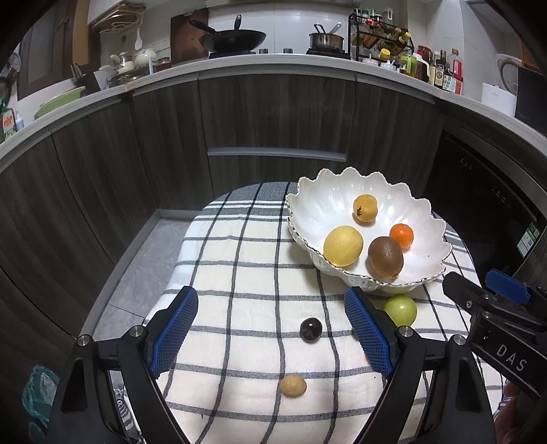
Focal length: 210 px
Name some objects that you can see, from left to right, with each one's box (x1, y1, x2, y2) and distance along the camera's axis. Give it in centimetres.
small brown potato: [280, 375, 307, 398]; 16.3 cm
white scalloped bowl: [286, 167, 452, 294]; 38.9 cm
yellow lemon: [323, 225, 363, 267]; 26.8 cm
yellow lemon: [353, 194, 378, 222]; 35.1 cm
brown kiwi: [368, 236, 403, 278]; 25.5 cm

